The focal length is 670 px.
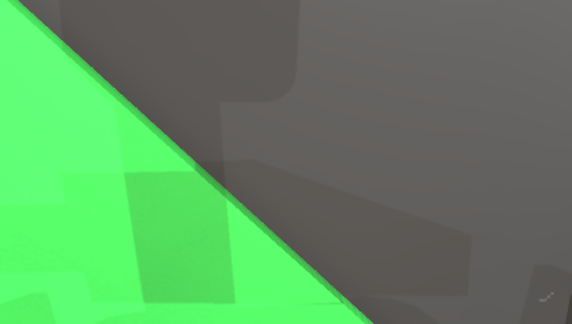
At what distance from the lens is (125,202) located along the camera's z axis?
0.131 meters

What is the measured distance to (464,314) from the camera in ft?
0.470

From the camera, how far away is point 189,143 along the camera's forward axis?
0.128 meters

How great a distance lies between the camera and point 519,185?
0.421ft

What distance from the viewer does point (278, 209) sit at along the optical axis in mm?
133

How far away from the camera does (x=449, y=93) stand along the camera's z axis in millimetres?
121

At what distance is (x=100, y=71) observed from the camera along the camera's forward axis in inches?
4.80

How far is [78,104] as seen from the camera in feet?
0.400
